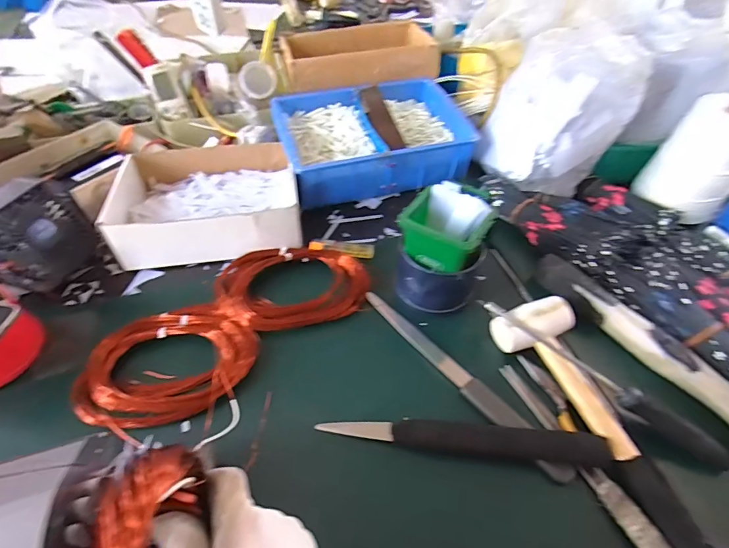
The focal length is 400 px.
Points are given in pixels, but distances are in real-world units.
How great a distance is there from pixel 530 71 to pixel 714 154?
10.77 inches

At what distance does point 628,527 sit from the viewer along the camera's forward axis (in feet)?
1.101

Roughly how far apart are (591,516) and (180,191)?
62.7 centimetres

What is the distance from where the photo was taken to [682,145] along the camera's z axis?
1.889 feet

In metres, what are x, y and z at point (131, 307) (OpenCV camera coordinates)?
(-0.297, 0.042, 0.515)

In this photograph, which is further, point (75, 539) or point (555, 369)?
point (555, 369)

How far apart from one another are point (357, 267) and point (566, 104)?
370 millimetres

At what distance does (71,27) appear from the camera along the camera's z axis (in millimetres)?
777

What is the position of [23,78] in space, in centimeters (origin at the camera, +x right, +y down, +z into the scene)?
(-83.3, -47.7, 98.4)

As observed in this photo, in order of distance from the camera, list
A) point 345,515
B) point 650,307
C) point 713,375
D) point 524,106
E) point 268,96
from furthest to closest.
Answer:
point 268,96 → point 524,106 → point 650,307 → point 713,375 → point 345,515

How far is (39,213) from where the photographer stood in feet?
1.764

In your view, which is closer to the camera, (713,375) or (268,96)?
(713,375)

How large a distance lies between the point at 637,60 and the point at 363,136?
1.251 ft

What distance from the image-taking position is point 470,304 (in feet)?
1.634

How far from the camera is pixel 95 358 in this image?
0.431 metres

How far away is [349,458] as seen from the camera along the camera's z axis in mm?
379

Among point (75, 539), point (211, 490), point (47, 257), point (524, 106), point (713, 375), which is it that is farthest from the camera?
point (524, 106)

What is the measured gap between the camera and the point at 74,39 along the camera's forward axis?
77.9cm

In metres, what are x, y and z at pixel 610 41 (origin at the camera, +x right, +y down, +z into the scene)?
(0.316, -0.298, 0.518)

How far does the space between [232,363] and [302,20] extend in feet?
3.903

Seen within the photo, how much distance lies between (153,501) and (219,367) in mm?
226

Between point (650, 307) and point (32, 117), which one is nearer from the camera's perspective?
point (650, 307)

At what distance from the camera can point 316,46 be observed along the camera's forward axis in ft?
2.541
